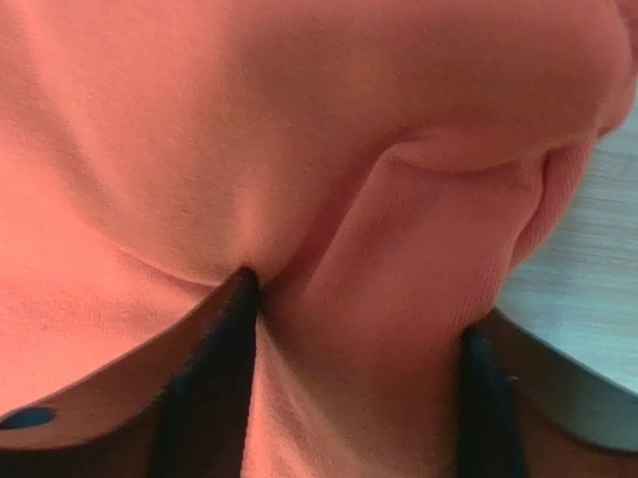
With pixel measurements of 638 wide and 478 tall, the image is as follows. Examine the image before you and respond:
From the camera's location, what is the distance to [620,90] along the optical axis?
0.350ft

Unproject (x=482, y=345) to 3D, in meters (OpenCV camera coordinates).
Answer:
(0.024, 0.015, 0.104)

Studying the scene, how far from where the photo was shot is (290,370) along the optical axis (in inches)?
5.27

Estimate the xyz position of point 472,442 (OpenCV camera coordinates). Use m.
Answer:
(0.023, 0.030, 0.108)

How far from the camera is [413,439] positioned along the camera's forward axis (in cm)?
12.5

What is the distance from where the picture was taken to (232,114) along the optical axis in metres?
0.122

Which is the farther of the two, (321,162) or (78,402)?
(321,162)

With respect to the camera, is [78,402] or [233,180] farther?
[233,180]

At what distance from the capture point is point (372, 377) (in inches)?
4.90

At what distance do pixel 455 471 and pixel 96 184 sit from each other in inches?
3.30

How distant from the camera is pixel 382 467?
0.128 metres

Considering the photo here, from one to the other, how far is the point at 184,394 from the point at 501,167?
0.061 meters

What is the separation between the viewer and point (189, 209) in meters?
0.134

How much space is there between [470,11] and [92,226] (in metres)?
0.084

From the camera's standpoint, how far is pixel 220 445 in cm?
11.5

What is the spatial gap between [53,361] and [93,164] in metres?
0.054

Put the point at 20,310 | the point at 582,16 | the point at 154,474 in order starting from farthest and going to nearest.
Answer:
1. the point at 20,310
2. the point at 582,16
3. the point at 154,474

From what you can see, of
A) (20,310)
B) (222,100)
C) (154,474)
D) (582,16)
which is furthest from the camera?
(20,310)

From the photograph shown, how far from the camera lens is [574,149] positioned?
0.114m

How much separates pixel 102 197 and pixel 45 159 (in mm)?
13

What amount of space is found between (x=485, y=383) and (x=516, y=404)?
0.015 m

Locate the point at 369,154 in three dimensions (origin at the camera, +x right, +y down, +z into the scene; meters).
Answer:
(0.009, -0.014, 0.119)

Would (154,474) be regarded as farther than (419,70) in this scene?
No
